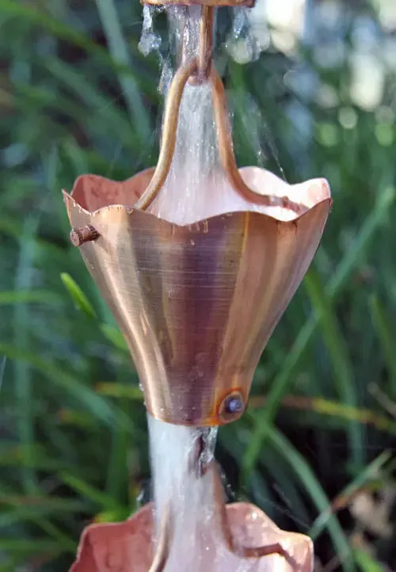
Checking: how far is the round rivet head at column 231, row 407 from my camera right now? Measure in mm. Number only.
326
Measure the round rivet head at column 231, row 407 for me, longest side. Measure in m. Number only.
0.012
